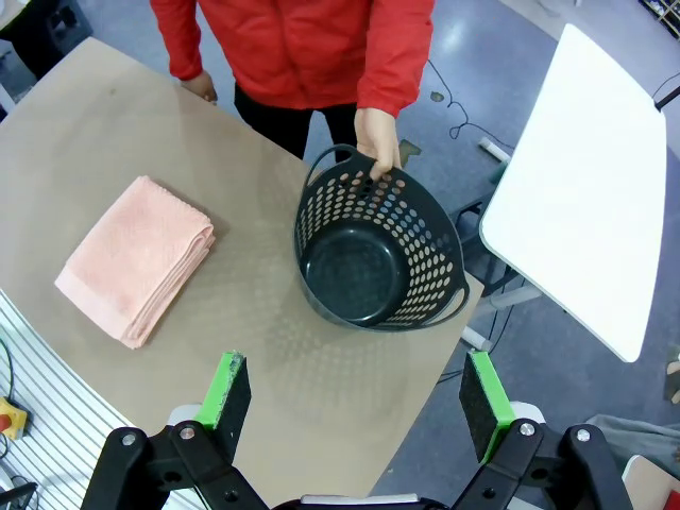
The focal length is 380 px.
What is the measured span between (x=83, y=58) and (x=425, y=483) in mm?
1951

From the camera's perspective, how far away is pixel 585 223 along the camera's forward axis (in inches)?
34.57

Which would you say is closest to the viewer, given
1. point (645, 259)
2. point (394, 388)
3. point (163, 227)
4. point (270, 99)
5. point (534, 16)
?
point (163, 227)

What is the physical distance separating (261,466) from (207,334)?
0.253 meters

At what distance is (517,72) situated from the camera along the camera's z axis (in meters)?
2.241

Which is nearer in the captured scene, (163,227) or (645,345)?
(163,227)

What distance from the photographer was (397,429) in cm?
65.3

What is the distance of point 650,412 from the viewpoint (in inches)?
66.27

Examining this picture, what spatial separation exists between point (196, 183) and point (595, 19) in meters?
3.191

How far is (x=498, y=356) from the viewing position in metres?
1.624

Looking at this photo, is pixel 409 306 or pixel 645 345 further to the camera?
pixel 645 345

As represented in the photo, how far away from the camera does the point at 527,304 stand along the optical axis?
1.718 m

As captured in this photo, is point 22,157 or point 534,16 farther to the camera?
point 534,16

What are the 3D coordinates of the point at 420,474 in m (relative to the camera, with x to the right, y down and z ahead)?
(0.338, 0.912, 1.455)

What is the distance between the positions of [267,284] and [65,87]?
73.7 centimetres

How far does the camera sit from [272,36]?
0.576 metres

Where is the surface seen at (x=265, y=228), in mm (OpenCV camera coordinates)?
(-143, -62, 710)

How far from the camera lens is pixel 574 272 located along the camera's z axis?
0.830m

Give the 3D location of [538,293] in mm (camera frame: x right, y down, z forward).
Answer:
(598, 97, 1063)

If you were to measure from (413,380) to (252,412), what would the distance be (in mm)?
299

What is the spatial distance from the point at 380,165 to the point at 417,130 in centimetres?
153.1

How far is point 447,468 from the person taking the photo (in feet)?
4.866

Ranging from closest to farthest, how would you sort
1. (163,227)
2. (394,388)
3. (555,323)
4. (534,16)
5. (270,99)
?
(163,227) → (394,388) → (270,99) → (555,323) → (534,16)
